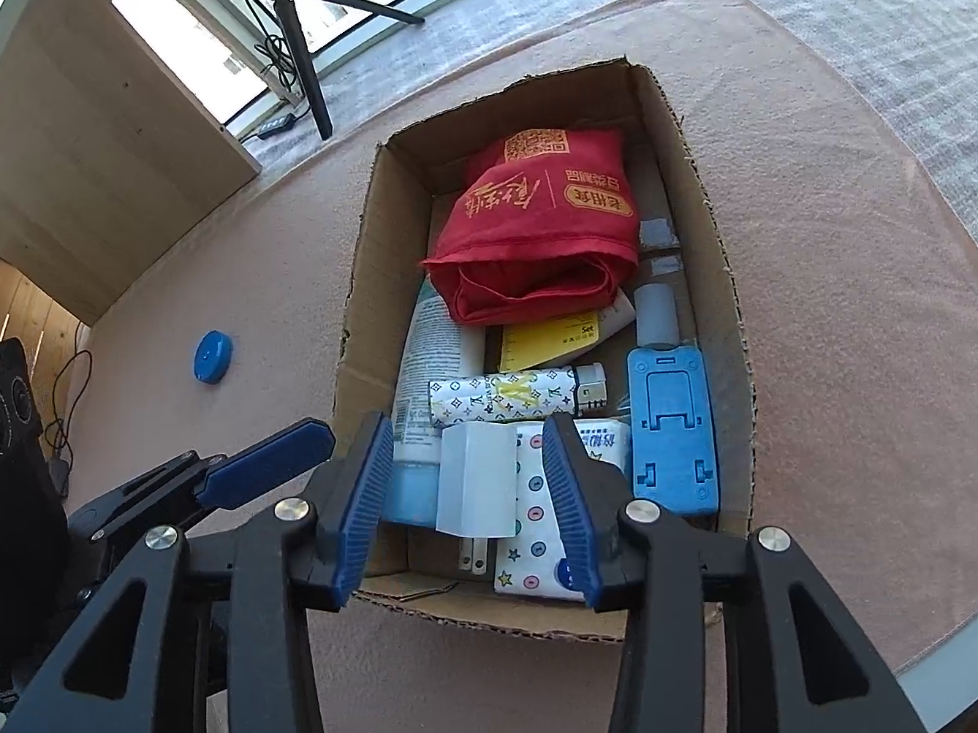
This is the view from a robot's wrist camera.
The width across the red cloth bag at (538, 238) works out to 0.099 m.
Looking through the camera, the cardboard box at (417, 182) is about 0.297 m away.
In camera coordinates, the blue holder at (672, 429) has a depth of 0.174 m.
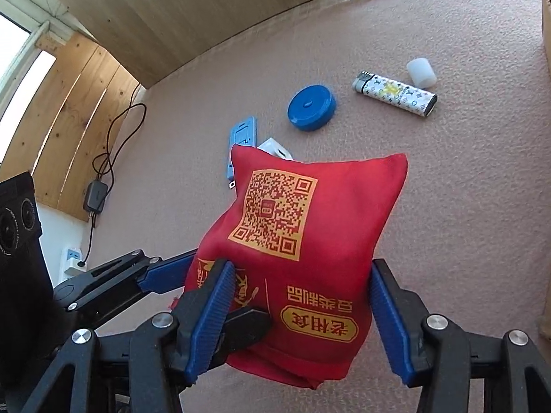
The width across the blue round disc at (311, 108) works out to 0.048 m.
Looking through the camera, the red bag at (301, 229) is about 0.109 m away.
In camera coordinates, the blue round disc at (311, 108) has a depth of 0.274 m.
